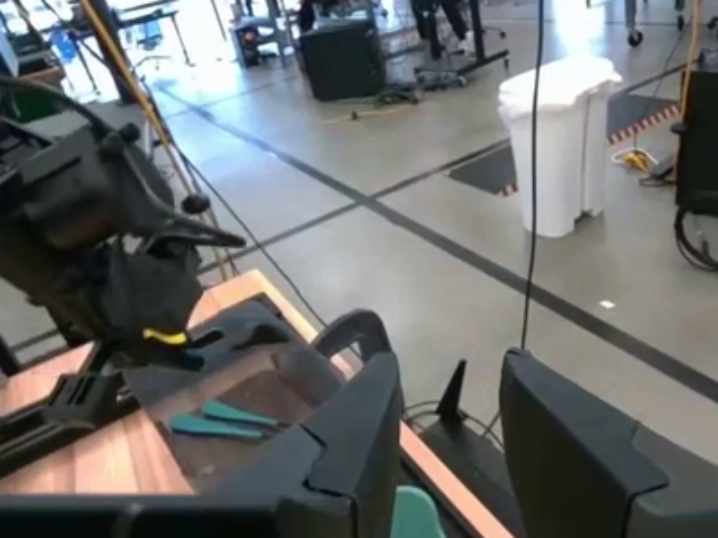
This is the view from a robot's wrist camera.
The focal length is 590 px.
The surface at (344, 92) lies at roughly 4591 mm from the camera.
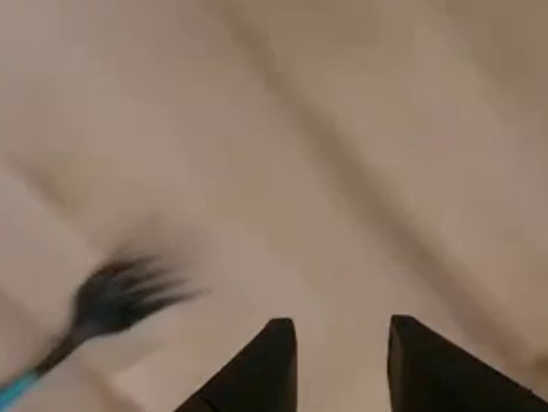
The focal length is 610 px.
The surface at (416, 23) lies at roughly 175 mm from the camera.
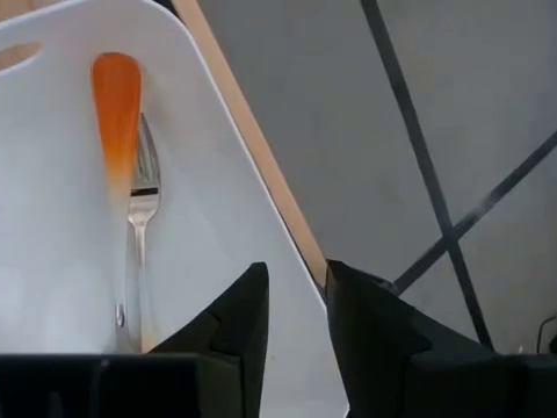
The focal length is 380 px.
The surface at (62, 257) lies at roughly 176 mm from the camera.
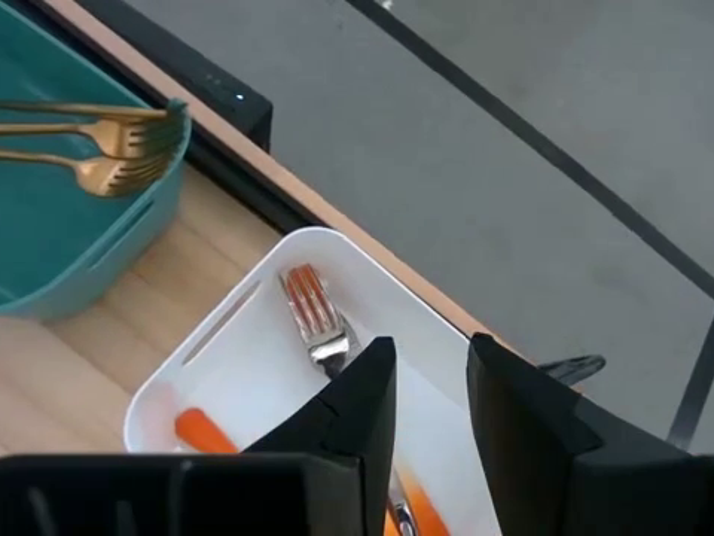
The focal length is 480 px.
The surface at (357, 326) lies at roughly 312 mm from the camera.
